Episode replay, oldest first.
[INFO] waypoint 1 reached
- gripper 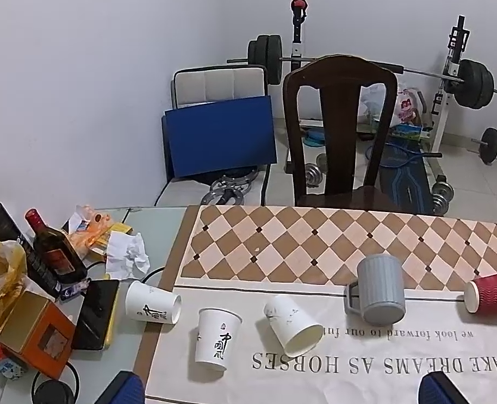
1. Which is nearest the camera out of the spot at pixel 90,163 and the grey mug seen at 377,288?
grey mug seen at 377,288
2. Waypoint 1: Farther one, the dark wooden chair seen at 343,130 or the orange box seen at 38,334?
dark wooden chair
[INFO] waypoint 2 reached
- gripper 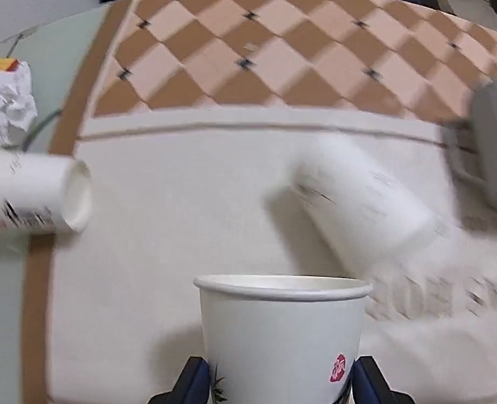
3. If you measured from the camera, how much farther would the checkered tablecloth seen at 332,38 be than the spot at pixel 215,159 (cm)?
5
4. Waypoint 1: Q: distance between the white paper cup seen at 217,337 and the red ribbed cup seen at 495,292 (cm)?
51
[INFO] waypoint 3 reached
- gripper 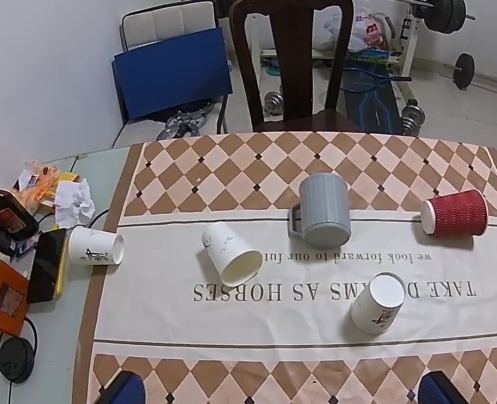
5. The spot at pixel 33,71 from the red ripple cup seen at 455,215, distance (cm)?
107
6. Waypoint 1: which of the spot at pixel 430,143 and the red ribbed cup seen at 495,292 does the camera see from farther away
spot at pixel 430,143
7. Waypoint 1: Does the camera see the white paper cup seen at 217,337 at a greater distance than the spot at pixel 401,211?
no
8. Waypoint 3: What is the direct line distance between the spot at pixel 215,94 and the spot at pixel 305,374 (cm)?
119
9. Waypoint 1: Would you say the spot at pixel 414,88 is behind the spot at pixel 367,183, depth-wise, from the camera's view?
yes
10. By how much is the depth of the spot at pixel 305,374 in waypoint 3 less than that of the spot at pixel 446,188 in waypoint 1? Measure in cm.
136
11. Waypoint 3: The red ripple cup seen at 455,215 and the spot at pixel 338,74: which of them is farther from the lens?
spot at pixel 338,74
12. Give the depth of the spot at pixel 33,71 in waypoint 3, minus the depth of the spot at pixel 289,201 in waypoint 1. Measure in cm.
-92
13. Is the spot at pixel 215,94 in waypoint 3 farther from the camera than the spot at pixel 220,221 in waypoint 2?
yes
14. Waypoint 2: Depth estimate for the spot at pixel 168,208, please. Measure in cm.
27
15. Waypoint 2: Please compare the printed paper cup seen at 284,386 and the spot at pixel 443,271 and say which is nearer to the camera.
printed paper cup seen at 284,386
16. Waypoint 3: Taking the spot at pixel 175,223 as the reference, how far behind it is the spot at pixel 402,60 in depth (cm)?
136
